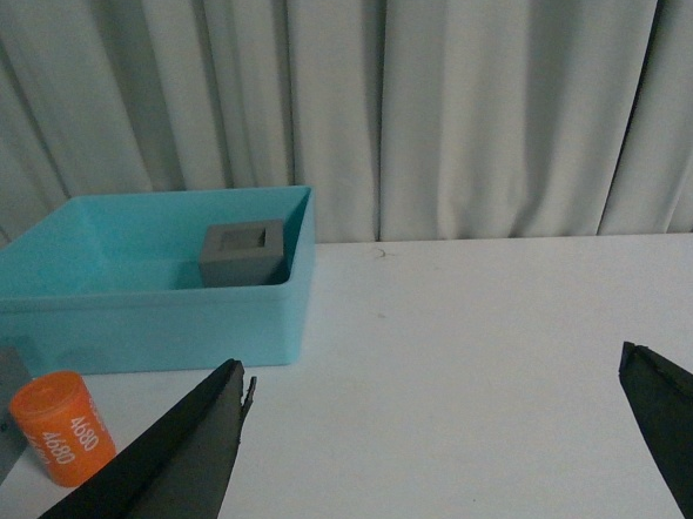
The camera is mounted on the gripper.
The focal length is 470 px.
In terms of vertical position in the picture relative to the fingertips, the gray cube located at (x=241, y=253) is further up.
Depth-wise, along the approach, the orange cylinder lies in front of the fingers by 0.153 metres.
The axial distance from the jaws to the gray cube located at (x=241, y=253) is 0.361 metres.
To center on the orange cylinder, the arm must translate left.
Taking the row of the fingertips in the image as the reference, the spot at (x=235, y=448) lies below it.
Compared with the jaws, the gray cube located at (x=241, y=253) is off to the left.
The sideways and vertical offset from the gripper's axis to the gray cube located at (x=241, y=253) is 0.155 metres to the left and 0.177 metres down.
